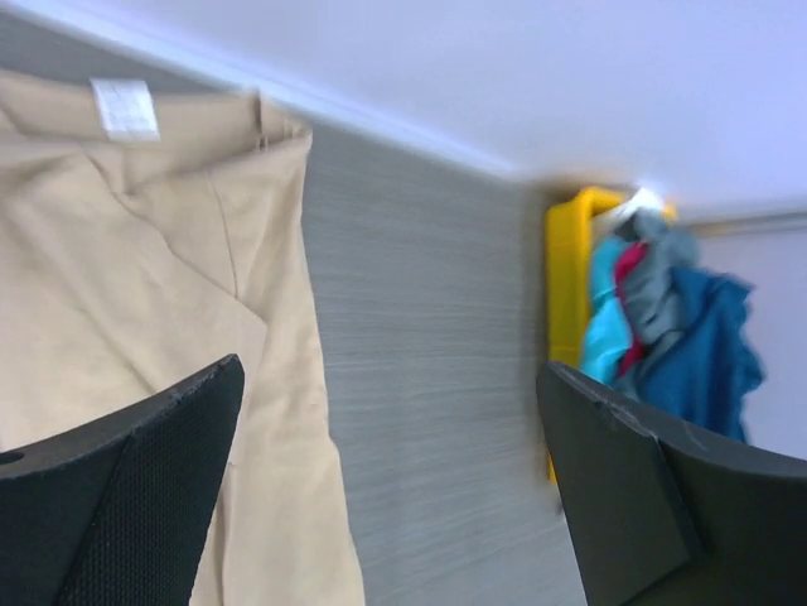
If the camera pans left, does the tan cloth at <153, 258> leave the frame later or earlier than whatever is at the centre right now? Later
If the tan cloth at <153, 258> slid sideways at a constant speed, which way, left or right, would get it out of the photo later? Right
